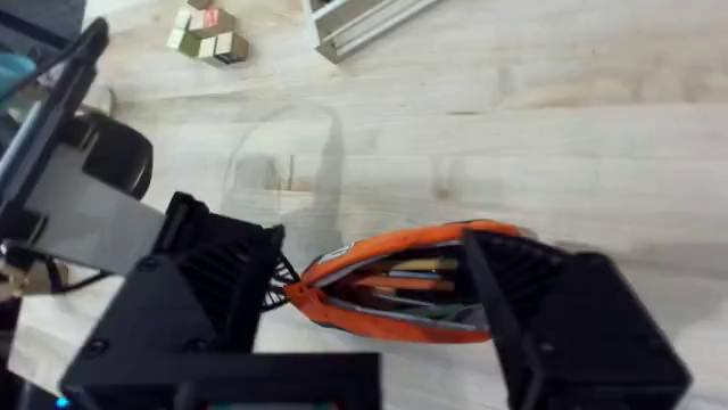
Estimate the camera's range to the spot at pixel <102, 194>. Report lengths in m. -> 0.288 meters.
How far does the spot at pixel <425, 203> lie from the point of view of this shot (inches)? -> 16.9 inches.
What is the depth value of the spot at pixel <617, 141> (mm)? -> 356 millimeters.
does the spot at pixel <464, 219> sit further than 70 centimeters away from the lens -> No.
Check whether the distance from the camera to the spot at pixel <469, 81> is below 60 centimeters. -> Yes.
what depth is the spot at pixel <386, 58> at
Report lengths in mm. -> 481 millimeters.
